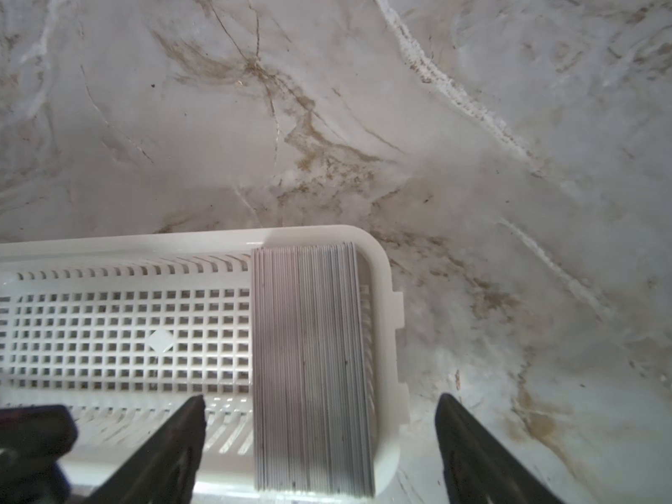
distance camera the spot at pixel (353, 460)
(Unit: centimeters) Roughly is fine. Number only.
10
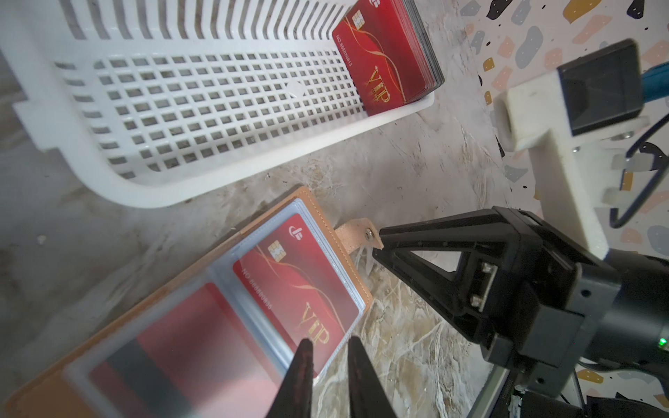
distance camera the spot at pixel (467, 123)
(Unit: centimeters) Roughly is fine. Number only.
38
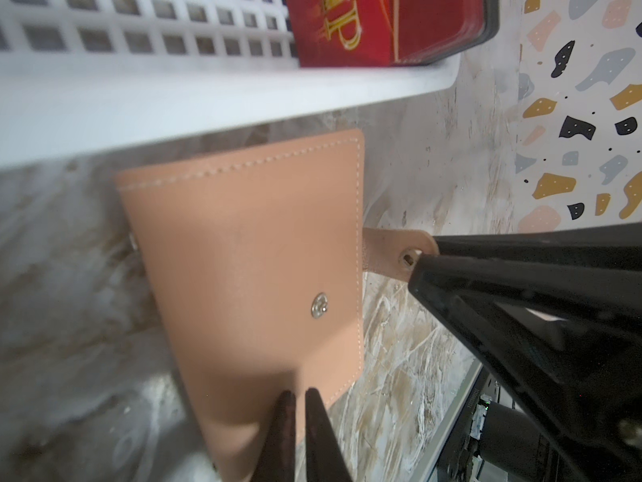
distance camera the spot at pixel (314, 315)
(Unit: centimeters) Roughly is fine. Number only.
9
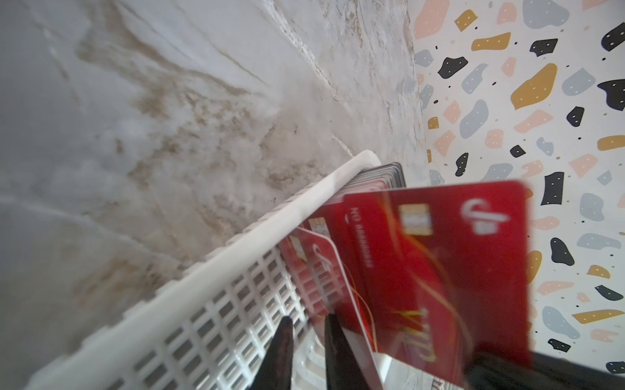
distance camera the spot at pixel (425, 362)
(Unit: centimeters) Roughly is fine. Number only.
9
